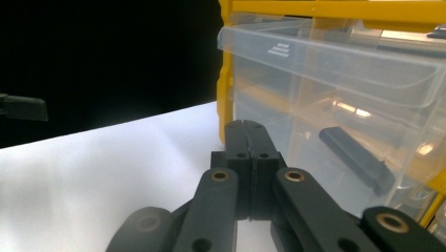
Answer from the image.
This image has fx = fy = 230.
Query: what depth is the spot at pixel (x=69, y=54) at
Use centimetres.
Result: roughly 70.7 cm
Query: how far away is the spot at pixel (x=117, y=64) from the camera in this shot
Use centimetres.
Result: roughly 78.2 cm
Query: Calculate the distance from the spot at pixel (x=138, y=179) to the spot at pixel (x=190, y=154). Use centimetres.
Result: roughly 8.7 cm
Query: Not the pixel distance, the real one: how far is the spot at pixel (x=238, y=115) from the spot at pixel (x=354, y=15) (centimetres)?
Result: roughly 18.6 cm
Query: Between the spot at pixel (x=190, y=154) and the spot at pixel (x=354, y=15), what's closest to the camera?
Result: the spot at pixel (x=354, y=15)
Query: What's the z-distance of the spot at pixel (x=29, y=193) from the camera (centimetres)?
Result: roughly 27.9 cm
Query: Tell me the distance between the camera and the spot at pixel (x=238, y=115). Use centimetres.
Result: roughly 32.0 cm
